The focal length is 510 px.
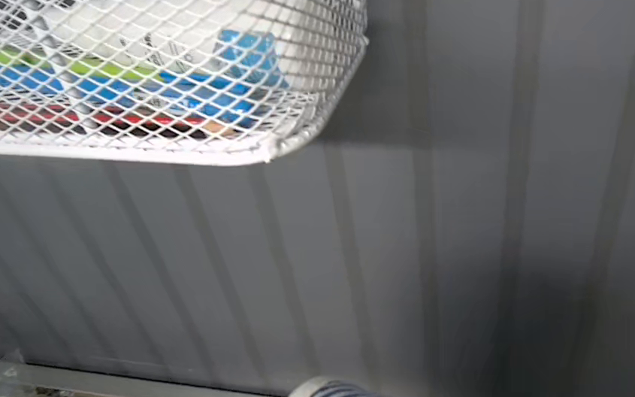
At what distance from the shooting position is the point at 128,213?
412mm

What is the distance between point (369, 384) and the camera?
44.9 centimetres

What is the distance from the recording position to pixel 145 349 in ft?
1.721

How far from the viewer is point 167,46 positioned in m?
0.198

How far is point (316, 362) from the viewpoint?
1.486 feet

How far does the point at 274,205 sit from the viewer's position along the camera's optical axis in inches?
14.11

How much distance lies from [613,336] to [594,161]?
0.138m

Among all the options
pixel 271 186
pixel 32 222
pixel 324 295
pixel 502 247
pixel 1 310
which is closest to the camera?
pixel 502 247

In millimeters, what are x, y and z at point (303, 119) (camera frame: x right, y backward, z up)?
(-3, -170, 24)

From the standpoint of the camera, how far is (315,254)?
37.2 cm

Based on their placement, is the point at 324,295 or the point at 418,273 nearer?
the point at 418,273

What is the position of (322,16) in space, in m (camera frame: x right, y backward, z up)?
(0.003, -0.189, 0.062)

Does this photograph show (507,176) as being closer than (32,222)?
Yes

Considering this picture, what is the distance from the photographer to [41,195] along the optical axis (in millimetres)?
428

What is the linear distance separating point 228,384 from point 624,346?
0.366 meters

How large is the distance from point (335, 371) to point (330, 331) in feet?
0.180

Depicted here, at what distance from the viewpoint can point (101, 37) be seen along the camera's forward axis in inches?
8.15

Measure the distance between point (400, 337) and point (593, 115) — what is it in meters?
0.221

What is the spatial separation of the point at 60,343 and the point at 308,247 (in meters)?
0.335

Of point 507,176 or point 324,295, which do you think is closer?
point 507,176

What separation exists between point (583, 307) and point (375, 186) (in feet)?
0.534

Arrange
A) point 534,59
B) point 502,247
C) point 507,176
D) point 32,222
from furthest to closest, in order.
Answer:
point 32,222
point 502,247
point 507,176
point 534,59

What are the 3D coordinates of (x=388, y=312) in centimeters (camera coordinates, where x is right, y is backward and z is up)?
(5.6, -38.2, -8.1)
